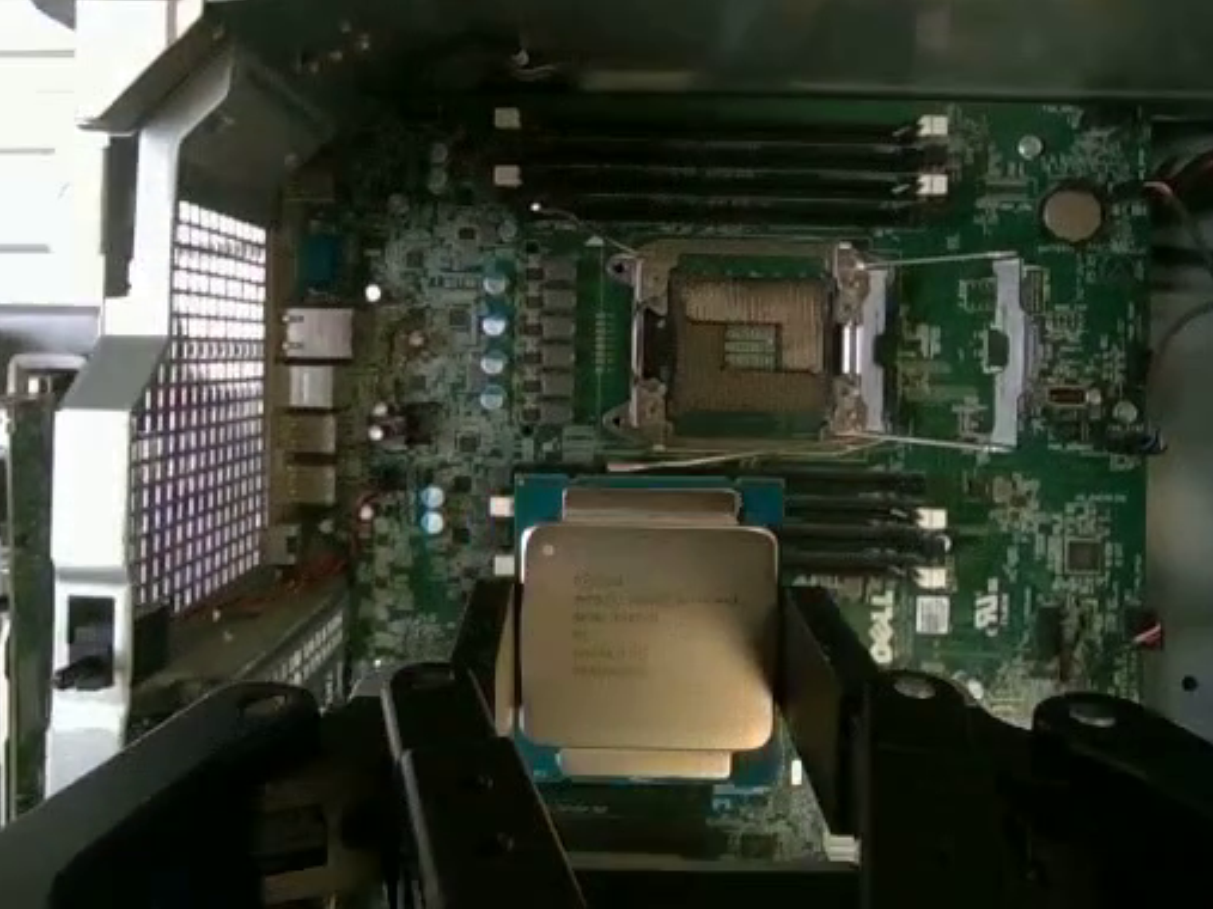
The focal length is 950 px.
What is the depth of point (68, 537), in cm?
19.8
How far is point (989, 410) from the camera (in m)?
0.340
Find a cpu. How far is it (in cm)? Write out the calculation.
Pixel: (647, 654)
Edges: (639, 780), (648, 481)
Size in the image = √((648 - 639)² + (780 - 481)²) = 299 px
Physical size ≈ 4.4 cm
Depth = focal length × physical size / size in the image = 950 × 4.4 / 299 = 14.0 cm
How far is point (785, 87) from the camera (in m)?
0.336
